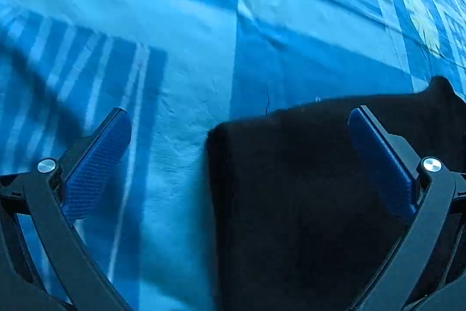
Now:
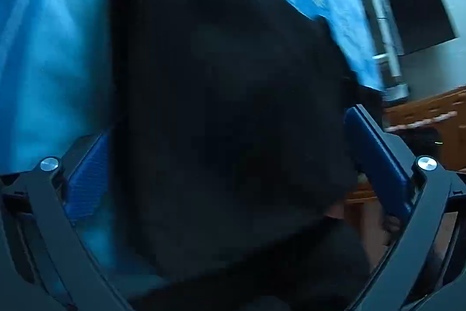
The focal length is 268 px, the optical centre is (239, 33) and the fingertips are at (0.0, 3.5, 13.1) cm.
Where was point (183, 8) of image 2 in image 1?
[278, 167]
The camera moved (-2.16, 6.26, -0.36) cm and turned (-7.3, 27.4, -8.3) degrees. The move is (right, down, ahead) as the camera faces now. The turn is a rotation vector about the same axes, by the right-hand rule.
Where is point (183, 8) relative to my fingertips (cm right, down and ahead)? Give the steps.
Same point in image 1: (278, 167)
Lens distortion: too large to triangulate
Depth by eye: about 13.3 cm
Right of the camera = (x - centre x) * depth / focal length = (183 - 239) * 13.3 / 268 = -2.8 cm
Down from the camera = (y - centre y) * depth / focal length = (8 - 33) * 13.3 / 268 = -1.2 cm
From the fingertips = (right, down, depth) - fingertips = (-2.8, -1.2, 13.3) - (0.0, 3.5, 13.1) = (-2.8, -4.7, 0.2) cm
Between the fingers? no
